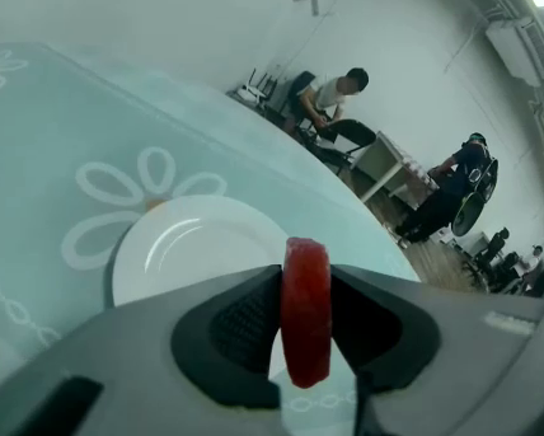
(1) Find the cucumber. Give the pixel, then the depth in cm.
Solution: not found
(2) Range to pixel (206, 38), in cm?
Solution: 68.3
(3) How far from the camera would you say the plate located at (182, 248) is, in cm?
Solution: 15.0
